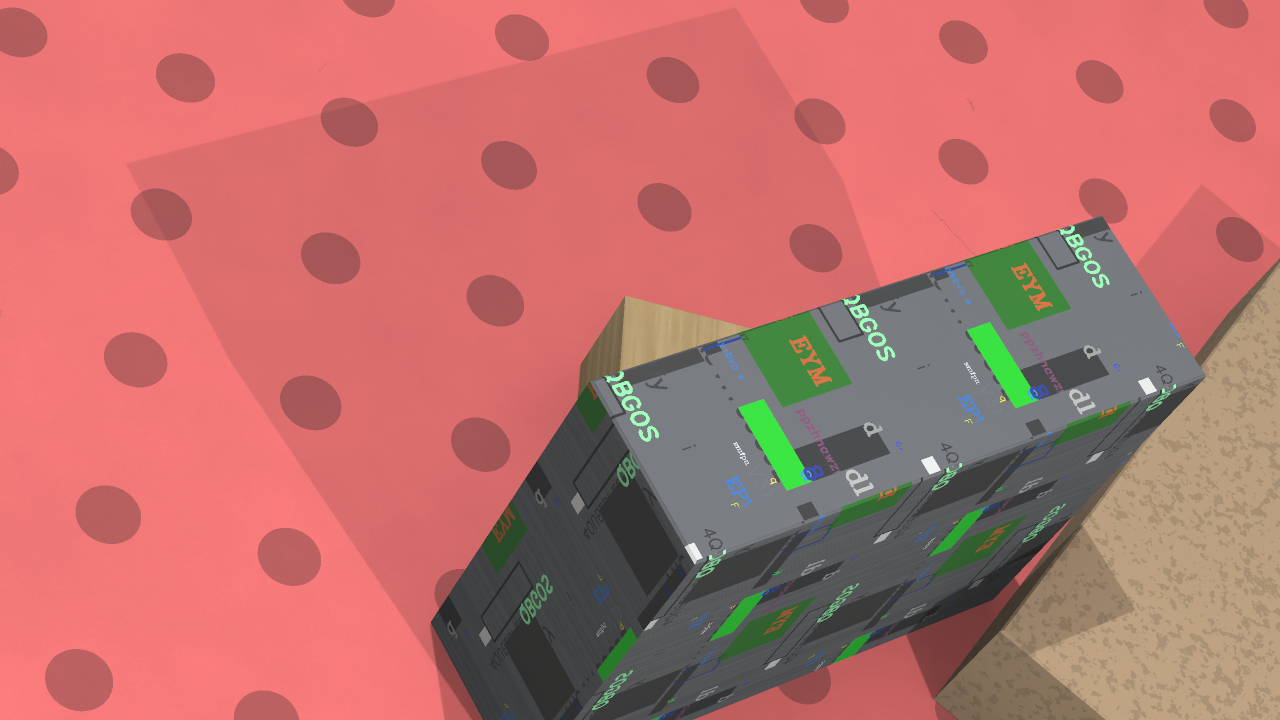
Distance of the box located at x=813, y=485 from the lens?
0.867 metres
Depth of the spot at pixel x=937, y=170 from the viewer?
1.144 metres
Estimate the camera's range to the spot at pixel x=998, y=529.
0.973 metres
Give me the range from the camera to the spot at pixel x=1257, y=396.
1.073 metres
